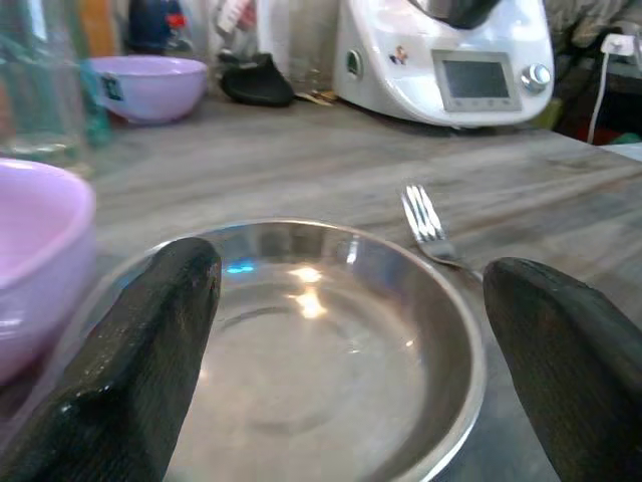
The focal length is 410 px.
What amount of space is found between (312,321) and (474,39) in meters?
0.498

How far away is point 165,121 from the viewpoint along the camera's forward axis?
48.6 centimetres

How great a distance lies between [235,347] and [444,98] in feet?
1.420

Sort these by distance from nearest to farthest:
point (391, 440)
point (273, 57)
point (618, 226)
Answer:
point (391, 440)
point (618, 226)
point (273, 57)

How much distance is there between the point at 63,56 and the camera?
30.5 centimetres

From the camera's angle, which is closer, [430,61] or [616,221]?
[616,221]

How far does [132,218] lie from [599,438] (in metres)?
0.295

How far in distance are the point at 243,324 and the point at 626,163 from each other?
51.0cm

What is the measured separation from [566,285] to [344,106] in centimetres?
59.0

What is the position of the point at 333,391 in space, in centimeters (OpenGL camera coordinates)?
(0.4, -6.5, -17.7)

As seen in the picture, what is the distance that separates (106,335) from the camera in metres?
0.062

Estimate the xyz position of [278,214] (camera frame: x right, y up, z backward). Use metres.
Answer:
(-0.036, 0.020, -0.311)

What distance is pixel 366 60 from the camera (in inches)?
20.18

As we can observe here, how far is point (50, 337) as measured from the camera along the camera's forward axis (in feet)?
0.489

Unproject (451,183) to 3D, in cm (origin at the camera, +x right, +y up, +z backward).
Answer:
(12.1, 5.5, -38.9)

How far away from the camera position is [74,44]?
31.4cm

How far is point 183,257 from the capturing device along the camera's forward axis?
87 mm

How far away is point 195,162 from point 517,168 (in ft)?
1.102

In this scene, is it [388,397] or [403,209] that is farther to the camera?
[403,209]

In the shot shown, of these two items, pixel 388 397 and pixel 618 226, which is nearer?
pixel 388 397

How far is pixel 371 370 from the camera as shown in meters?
0.185

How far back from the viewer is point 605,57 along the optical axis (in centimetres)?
67.3

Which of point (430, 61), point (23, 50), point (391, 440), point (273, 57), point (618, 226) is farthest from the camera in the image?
point (273, 57)
